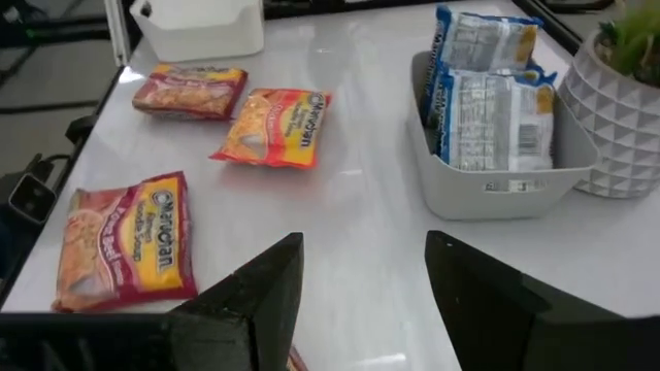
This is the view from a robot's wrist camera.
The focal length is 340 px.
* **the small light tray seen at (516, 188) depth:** 28.6 cm
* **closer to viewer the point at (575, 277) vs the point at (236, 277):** the point at (236, 277)
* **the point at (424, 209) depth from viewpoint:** 35.2 cm
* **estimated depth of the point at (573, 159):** 30.2 cm
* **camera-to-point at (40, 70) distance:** 209.9 cm
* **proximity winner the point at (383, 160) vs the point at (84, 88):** the point at (383, 160)
